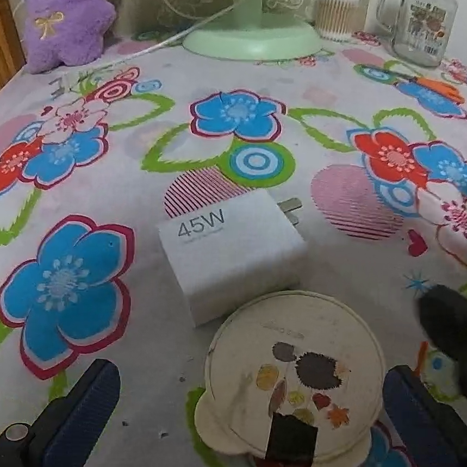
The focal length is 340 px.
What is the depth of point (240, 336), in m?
0.134
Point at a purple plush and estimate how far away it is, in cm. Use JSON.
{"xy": [72, 15], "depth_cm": 27.4}
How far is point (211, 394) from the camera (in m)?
0.121
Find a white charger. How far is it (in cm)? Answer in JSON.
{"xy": [235, 250], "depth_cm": 13.7}
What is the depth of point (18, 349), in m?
0.134
